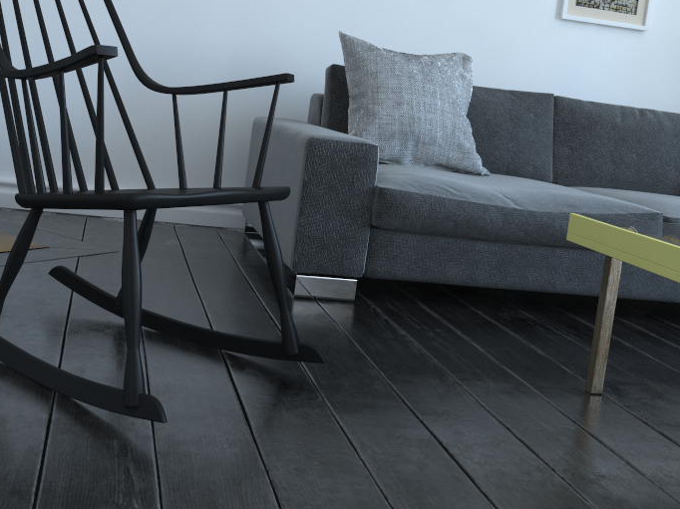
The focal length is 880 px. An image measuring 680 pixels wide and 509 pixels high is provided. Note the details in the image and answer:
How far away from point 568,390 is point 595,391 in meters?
0.06

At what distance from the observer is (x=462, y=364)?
218 cm

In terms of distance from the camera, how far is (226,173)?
363cm

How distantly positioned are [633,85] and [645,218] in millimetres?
1431

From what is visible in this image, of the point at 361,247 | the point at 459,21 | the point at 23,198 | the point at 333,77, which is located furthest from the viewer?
the point at 459,21

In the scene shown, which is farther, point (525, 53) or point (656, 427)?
point (525, 53)

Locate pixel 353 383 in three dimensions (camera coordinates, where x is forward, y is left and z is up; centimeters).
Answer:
(192, -3, -27)

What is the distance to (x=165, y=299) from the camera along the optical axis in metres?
2.39

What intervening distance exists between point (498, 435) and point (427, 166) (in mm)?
1509

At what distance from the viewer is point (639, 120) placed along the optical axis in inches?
143

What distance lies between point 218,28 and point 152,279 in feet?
4.40

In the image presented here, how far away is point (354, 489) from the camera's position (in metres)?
1.42

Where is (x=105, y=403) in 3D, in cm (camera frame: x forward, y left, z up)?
(155, 41, -26)

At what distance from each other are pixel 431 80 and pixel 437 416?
1.62 metres

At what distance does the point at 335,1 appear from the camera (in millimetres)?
3589

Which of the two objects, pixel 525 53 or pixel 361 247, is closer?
pixel 361 247

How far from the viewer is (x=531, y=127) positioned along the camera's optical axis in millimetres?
3487

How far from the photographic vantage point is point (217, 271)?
2.82 m

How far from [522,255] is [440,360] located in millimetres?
695

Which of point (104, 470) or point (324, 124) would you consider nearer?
point (104, 470)

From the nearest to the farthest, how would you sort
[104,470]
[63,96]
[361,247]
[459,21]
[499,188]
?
[104,470] → [63,96] → [361,247] → [499,188] → [459,21]

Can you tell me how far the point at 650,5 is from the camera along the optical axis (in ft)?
12.9

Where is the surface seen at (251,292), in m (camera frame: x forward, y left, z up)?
(2.61, 0.26, -0.11)
